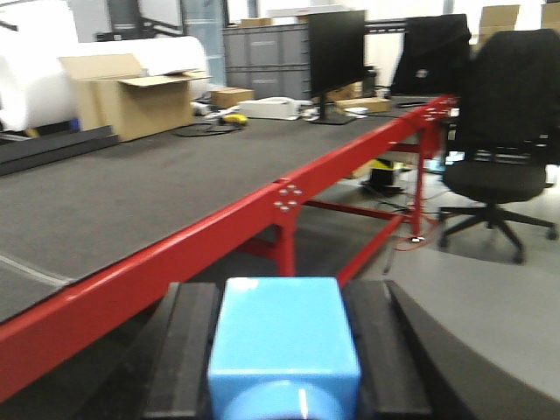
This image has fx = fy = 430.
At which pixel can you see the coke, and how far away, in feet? I can't tell, because I don't see any coke.
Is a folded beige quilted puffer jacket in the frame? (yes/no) no
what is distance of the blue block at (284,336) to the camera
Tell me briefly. About 0.3 feet.
